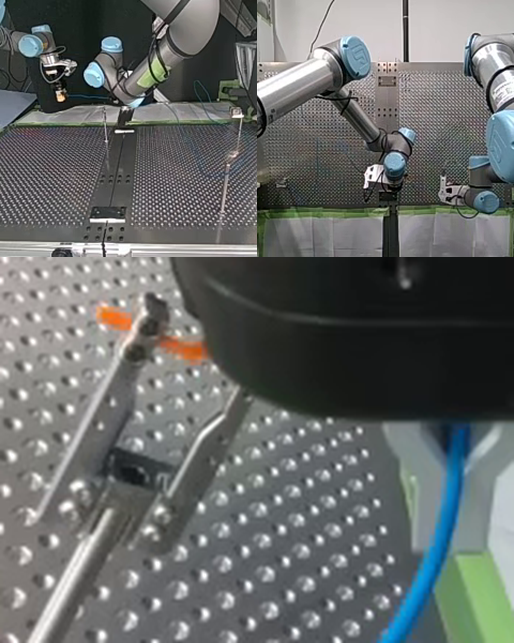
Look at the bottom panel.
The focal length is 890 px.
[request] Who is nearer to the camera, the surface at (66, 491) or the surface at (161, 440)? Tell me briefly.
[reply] The surface at (66, 491), it seems.
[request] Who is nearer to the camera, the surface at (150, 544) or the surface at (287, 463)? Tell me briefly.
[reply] The surface at (150, 544), it seems.
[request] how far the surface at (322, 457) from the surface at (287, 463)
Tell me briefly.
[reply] Roughly 2.5 cm.
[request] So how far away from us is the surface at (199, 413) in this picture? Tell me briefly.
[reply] Depth: 45.2 cm.
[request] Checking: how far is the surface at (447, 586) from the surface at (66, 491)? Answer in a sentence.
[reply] They're about 27.2 cm apart.
